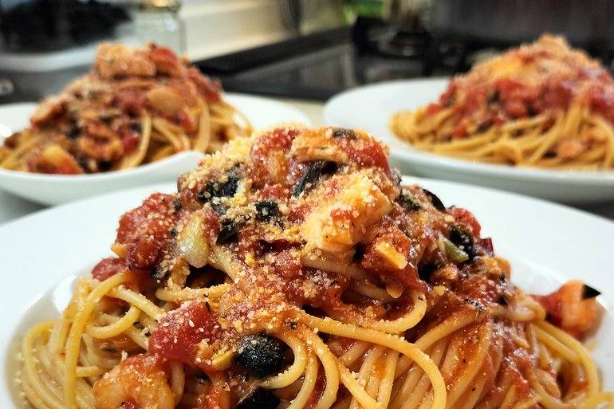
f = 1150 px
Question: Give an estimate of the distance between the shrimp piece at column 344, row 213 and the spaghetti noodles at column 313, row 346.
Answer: ~3.9 cm

